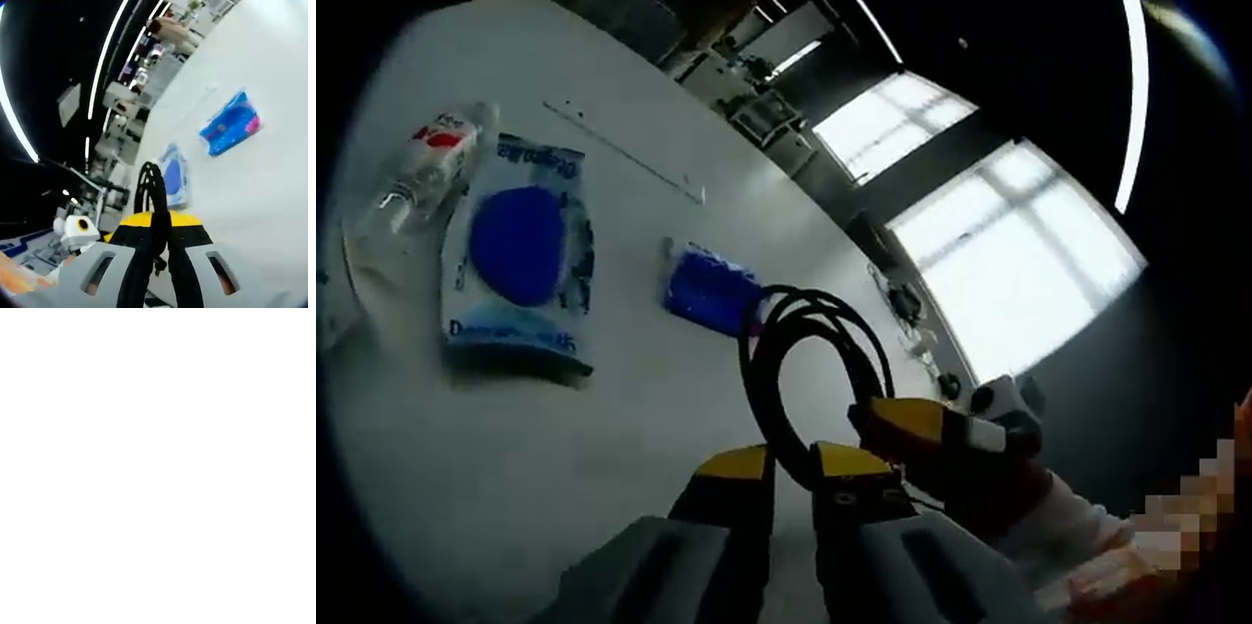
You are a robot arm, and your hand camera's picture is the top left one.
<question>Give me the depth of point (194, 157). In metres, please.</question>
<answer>Approximately 0.33 metres</answer>
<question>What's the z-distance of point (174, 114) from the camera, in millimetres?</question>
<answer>Approximately 589 millimetres</answer>
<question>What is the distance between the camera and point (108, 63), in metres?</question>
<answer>Approximately 3.64 metres</answer>
